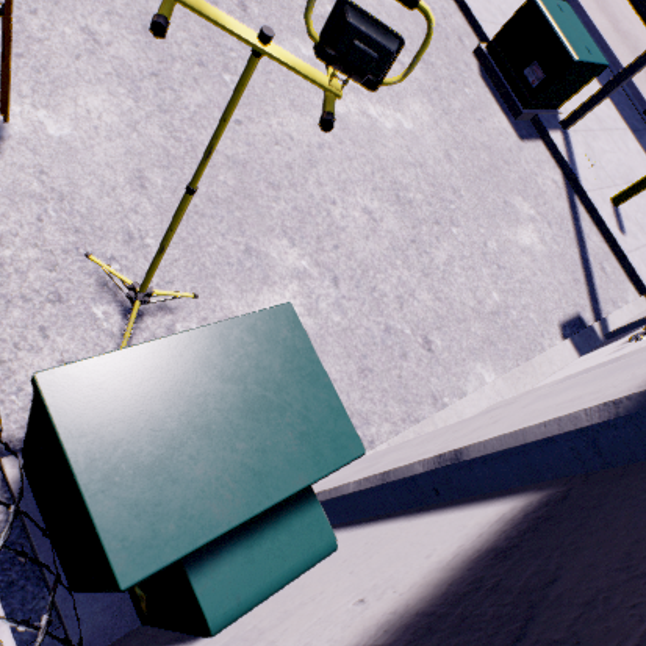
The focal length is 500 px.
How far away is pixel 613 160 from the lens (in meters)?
10.6

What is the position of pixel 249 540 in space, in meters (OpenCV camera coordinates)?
(-0.33, 0.97, 2.14)

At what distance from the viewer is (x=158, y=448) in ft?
6.38

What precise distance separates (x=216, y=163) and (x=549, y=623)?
4.81 m

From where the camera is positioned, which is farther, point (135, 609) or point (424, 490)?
point (135, 609)

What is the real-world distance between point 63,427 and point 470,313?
5175 mm

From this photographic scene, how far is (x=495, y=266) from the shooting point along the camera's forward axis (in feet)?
22.7

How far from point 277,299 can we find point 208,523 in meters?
2.94

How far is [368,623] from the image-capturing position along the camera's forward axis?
1.40 m

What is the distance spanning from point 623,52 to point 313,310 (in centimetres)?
1545

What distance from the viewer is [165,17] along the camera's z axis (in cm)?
192

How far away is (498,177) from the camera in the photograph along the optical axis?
803 cm

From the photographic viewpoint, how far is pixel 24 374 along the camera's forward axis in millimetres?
3215

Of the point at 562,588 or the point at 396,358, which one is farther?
the point at 396,358

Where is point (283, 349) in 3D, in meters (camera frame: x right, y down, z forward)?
(-0.20, 0.14, 2.50)

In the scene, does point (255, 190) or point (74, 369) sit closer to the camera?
point (74, 369)

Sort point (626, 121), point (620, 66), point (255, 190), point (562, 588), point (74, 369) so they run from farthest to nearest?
point (620, 66) → point (626, 121) → point (255, 190) → point (74, 369) → point (562, 588)

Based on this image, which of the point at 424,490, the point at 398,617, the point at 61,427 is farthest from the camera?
the point at 424,490

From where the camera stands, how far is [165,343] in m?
2.17

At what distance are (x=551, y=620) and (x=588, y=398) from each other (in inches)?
46.5

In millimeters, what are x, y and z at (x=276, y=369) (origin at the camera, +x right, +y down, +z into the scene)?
(-237, 237, 2419)

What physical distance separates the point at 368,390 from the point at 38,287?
2.94m

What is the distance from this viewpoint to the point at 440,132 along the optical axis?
302 inches
